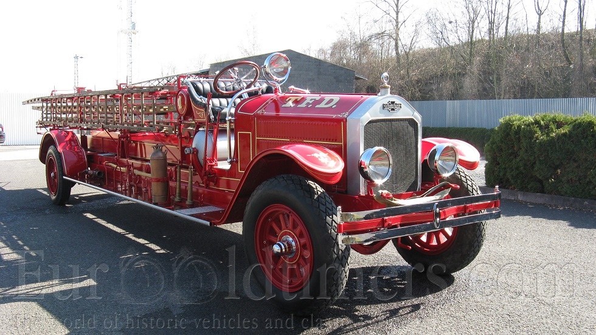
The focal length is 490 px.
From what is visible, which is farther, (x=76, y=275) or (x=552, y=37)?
(x=552, y=37)

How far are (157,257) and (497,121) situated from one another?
17.3 meters

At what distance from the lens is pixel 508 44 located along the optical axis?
2497 centimetres

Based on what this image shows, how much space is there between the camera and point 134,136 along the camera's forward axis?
670 cm

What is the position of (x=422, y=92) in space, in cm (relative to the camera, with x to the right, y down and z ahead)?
(749, -447, 2961)

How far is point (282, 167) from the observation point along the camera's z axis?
14.2 feet

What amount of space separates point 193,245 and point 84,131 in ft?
12.5

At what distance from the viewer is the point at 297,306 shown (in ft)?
11.4

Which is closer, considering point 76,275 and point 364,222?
point 364,222

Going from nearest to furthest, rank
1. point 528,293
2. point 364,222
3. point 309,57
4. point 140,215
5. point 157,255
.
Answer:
point 364,222
point 528,293
point 157,255
point 140,215
point 309,57

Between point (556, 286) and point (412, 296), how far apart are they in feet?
4.19

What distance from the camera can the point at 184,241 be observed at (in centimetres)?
575

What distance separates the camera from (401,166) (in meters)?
4.22

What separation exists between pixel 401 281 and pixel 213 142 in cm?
238

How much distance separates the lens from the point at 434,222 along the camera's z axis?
362cm

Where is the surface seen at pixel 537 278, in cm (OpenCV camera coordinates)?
(215, 99, 443)

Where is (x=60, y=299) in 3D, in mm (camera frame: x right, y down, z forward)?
(-1922, 1066, 3998)

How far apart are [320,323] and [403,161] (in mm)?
1546

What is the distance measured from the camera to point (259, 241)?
3924 millimetres

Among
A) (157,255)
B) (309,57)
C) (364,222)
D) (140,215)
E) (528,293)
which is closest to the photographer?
(364,222)

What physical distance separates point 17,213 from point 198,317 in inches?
194

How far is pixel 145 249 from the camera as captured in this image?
543 cm

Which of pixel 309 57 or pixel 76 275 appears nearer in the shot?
pixel 76 275
